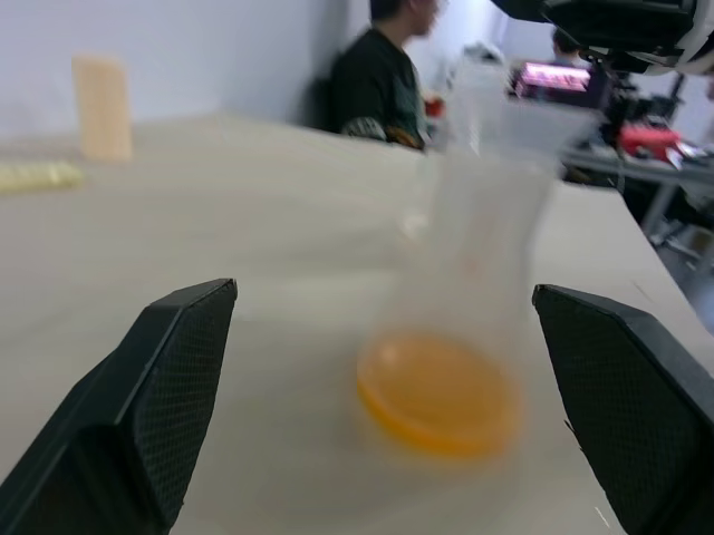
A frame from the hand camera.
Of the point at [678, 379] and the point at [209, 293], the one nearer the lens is the point at [678, 379].
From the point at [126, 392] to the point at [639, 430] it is 3.0 in.
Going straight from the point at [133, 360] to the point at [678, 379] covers 3.1 in.
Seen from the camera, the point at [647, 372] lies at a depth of 2.6 in.
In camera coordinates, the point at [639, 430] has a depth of 2.6 in.
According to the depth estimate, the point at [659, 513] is 2.4 in from the camera.
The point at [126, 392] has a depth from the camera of 2.3 in.
